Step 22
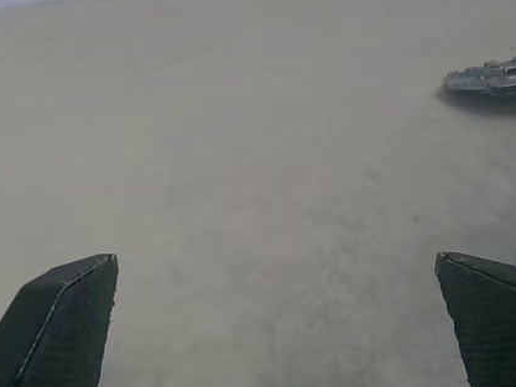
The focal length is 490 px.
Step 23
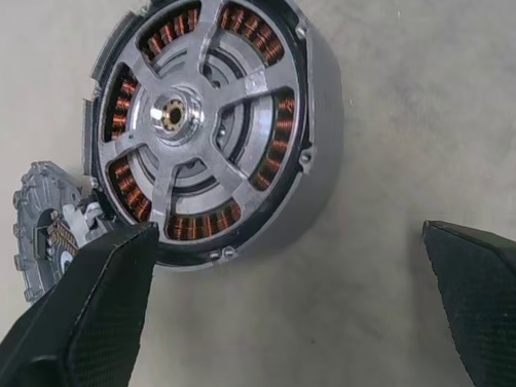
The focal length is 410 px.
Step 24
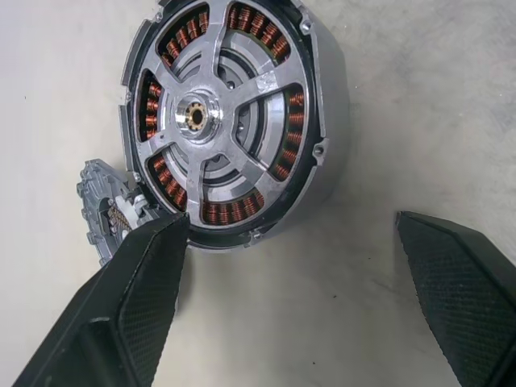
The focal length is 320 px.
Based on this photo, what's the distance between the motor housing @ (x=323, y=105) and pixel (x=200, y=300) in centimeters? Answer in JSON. {"answer_cm": 11.1}
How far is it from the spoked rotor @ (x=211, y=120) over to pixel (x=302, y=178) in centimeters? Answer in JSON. {"answer_cm": 3.4}
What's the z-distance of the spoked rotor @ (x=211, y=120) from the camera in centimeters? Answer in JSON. {"answer_cm": 10.0}
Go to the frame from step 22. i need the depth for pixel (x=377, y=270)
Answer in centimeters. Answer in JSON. {"answer_cm": 21.7}
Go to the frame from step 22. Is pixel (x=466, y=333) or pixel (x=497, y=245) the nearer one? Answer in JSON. {"answer": "pixel (x=466, y=333)"}
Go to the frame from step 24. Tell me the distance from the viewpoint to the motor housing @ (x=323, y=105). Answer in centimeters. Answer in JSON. {"answer_cm": 8.1}
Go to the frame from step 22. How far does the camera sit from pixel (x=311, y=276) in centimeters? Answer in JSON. {"answer_cm": 21.0}
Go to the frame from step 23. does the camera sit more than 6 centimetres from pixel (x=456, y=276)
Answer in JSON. {"answer": true}
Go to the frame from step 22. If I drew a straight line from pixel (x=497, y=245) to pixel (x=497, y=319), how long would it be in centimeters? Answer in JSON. {"answer_cm": 16.5}
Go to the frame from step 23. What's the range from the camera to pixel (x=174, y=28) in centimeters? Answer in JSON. {"answer_cm": 13.4}
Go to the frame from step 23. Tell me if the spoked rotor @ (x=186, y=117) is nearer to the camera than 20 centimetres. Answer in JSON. {"answer": true}
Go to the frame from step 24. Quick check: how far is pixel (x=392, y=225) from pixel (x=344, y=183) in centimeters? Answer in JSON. {"answer_cm": 2.0}
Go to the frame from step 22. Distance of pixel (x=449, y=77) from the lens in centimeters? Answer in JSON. {"answer_cm": 36.8}
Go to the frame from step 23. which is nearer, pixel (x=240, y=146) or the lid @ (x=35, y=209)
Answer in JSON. {"answer": "pixel (x=240, y=146)"}
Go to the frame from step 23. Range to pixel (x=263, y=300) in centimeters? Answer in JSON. {"answer_cm": 13.1}
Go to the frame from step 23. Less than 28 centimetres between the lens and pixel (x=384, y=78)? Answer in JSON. {"answer": true}
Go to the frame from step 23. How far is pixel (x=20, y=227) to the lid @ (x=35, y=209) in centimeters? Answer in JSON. {"answer_cm": 1.7}
